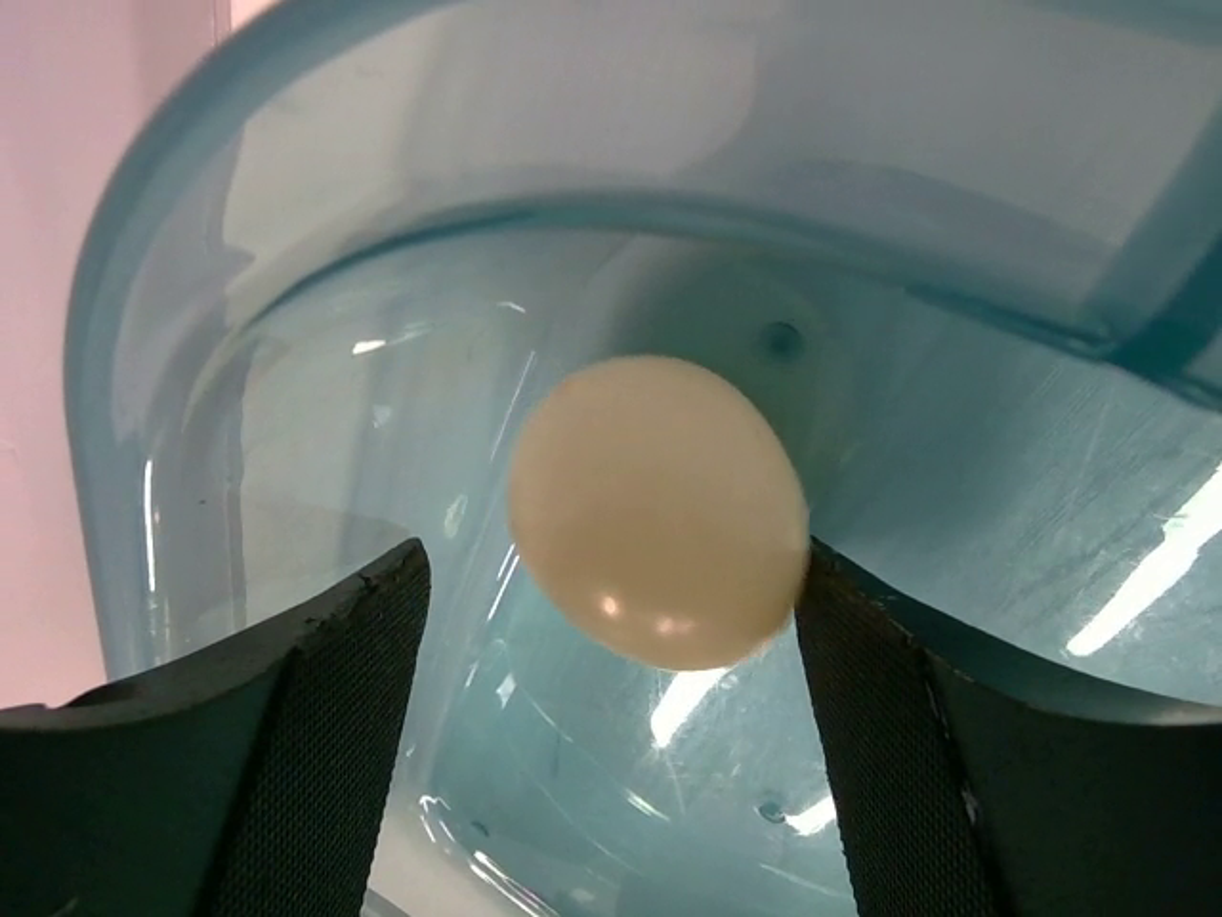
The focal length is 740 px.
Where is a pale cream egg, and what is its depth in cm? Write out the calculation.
Location: (653, 509)
Opposite edges: (559, 383), (762, 648)
Span in the image = sqrt((762 - 559)**2 + (648 - 383)**2) = 334 px
Real span ~ 5.8 cm
Distance = focal length * real span / span in the image = 740 * 5.8 / 334 = 12.9 cm
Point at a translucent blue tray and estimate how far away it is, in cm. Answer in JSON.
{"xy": [993, 480], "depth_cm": 12.6}
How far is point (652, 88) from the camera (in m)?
0.117
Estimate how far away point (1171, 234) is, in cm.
9.8
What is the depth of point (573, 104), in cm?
12.3
